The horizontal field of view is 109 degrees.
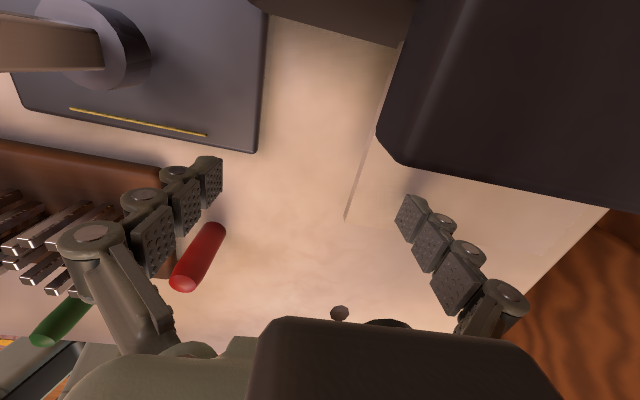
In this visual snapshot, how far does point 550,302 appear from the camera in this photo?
339mm

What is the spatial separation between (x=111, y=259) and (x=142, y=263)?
17mm

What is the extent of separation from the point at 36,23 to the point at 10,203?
0.633ft

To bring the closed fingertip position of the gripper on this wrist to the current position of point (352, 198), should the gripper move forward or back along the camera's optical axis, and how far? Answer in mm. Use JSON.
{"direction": "forward", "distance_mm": 20}

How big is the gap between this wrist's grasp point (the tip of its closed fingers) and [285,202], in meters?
0.096

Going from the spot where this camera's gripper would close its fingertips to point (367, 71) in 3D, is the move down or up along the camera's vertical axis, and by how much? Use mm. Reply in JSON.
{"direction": "up", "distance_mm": 95}

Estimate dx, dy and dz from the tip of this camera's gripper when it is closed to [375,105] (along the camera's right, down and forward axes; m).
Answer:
(0.049, -0.074, 0.044)

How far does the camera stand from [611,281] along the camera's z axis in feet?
0.924

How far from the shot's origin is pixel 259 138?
206mm

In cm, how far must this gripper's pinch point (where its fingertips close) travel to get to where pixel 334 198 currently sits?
9.1

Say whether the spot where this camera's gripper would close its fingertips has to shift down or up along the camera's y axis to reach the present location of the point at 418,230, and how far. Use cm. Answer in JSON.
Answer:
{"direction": "down", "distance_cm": 2.3}

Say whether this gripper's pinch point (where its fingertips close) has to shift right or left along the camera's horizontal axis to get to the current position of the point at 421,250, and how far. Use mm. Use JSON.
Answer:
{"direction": "right", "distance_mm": 58}

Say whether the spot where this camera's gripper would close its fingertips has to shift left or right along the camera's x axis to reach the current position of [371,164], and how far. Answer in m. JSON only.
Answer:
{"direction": "right", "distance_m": 0.038}

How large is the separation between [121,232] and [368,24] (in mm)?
129

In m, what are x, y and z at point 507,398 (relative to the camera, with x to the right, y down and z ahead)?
(0.017, 0.018, 0.021)

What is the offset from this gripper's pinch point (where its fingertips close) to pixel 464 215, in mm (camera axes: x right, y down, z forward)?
(115, 17, 30)

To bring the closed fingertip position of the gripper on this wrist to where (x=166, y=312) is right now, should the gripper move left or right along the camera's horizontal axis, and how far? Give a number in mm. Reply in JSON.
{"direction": "left", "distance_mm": 34}

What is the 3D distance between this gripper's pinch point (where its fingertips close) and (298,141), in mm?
77

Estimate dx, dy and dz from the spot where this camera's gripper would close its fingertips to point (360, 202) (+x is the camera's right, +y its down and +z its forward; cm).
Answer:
(3.3, 0.7, 2.2)

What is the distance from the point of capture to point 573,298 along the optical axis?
1.031 ft
